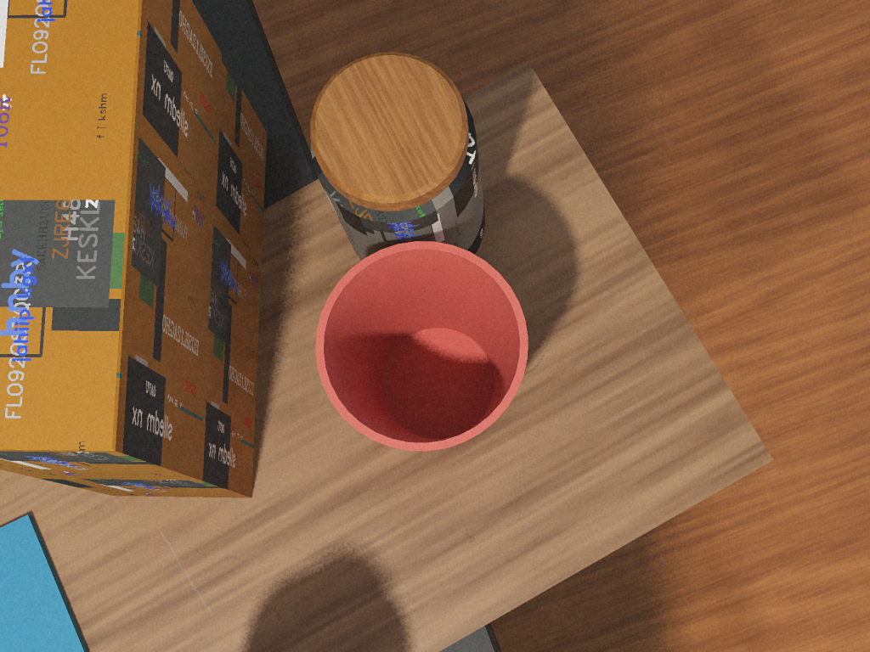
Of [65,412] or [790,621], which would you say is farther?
[790,621]

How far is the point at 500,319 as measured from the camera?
559 mm

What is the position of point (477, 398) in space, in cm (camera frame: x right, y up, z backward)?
(1.9, -3.2, -62.2)

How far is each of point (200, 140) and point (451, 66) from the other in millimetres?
887

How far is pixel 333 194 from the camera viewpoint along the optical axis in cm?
52.2

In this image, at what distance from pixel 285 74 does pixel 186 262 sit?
92.1 centimetres

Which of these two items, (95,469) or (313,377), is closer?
(95,469)

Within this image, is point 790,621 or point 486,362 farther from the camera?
point 790,621

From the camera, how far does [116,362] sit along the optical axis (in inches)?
16.56

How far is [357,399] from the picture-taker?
1.846ft

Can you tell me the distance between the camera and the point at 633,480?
615 millimetres

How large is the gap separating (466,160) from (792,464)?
85.4cm

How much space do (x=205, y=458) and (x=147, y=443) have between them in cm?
8.2

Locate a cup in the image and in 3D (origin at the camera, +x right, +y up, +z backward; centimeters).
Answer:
[421, 345], at (-0.6, -0.9, -62.7)

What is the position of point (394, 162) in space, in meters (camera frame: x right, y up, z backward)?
(-0.014, 0.058, -0.503)

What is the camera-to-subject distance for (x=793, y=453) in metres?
1.295

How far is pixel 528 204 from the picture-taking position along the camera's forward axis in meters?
0.640

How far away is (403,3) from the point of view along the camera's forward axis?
1399 millimetres
